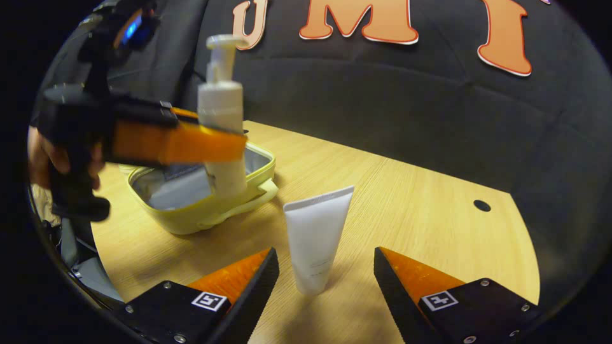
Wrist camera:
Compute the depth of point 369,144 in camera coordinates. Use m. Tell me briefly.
Depth: 0.600 m.
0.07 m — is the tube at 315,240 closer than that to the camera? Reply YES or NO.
NO
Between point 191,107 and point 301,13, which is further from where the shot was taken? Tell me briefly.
Point 191,107 is the farther one.
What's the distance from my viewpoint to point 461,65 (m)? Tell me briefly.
The camera is 0.313 m from point 461,65.
